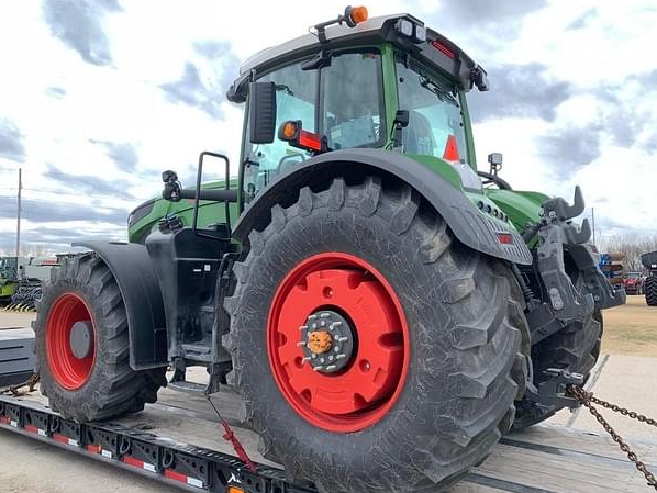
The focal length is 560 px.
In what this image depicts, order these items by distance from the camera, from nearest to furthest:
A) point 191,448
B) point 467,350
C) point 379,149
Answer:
1. point 467,350
2. point 379,149
3. point 191,448

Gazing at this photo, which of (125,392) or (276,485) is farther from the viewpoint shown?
(125,392)

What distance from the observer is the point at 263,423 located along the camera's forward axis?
3.01 meters

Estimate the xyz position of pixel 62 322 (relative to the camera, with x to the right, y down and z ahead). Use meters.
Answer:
(-2.33, 0.66, 4.90)

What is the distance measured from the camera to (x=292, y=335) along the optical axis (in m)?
2.97

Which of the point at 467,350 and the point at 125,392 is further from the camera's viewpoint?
the point at 125,392

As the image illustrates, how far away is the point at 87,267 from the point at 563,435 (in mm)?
3933

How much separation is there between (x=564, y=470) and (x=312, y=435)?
1.70 meters

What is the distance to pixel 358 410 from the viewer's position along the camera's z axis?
2778 mm

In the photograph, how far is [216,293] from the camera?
147 inches

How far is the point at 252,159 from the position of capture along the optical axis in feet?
13.9

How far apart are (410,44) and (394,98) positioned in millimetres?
411

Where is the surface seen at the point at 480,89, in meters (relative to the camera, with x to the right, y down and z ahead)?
(1.29, -1.33, 4.69)

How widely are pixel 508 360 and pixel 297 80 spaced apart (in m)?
2.41

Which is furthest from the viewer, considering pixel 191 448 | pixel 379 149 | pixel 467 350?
pixel 191 448

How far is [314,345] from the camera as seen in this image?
9.17 feet

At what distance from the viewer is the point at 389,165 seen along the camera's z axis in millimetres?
2695

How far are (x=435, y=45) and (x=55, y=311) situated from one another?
12.5 feet

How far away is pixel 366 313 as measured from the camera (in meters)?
2.70

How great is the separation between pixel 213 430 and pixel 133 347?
93cm

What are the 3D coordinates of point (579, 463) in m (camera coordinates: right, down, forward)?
(1.61, 1.39, 3.52)

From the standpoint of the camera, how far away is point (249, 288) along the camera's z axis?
10.2 feet

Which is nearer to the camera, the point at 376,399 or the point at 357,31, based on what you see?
the point at 376,399
